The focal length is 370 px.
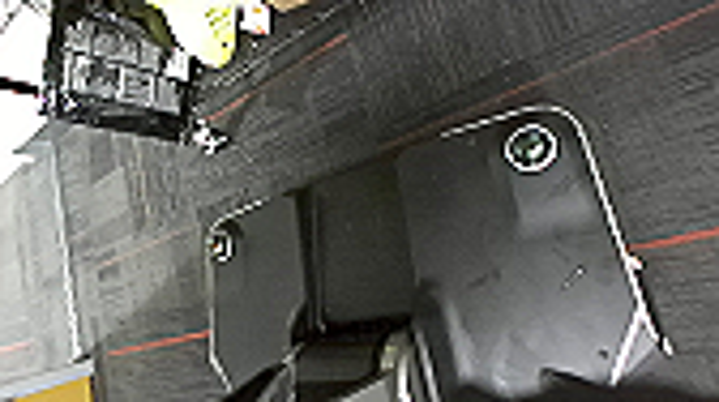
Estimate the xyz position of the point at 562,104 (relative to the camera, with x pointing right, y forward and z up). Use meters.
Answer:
(0.370, 0.646, 0.173)

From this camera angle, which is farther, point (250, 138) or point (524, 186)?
point (250, 138)

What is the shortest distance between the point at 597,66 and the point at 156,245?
4.272 ft

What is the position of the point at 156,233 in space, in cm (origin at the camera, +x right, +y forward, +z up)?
(-65.7, 126.8, -9.7)

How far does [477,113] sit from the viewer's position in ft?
2.38

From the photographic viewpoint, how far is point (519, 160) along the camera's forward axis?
45.5cm

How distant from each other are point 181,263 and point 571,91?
3.718ft

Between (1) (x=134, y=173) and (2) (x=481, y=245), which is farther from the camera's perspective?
(1) (x=134, y=173)

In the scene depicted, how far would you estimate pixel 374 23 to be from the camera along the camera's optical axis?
84.2 cm

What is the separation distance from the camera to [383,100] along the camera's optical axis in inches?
32.74

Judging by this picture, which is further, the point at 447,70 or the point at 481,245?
the point at 447,70

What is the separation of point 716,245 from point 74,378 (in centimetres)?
190.0

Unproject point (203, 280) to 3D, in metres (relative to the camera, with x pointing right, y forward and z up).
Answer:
(-0.444, 1.135, -0.230)

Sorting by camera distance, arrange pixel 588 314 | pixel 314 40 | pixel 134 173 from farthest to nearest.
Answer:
pixel 134 173, pixel 314 40, pixel 588 314

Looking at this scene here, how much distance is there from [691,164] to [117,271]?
64.24 inches

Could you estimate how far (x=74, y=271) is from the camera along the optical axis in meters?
1.55

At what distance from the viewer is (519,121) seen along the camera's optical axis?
46.3 centimetres

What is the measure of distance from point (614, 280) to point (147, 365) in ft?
4.53

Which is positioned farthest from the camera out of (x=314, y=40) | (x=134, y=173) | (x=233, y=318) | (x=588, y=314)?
(x=134, y=173)

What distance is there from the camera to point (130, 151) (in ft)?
4.46

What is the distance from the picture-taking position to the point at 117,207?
139.7 cm

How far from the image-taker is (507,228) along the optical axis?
1.494ft

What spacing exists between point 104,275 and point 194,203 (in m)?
0.59
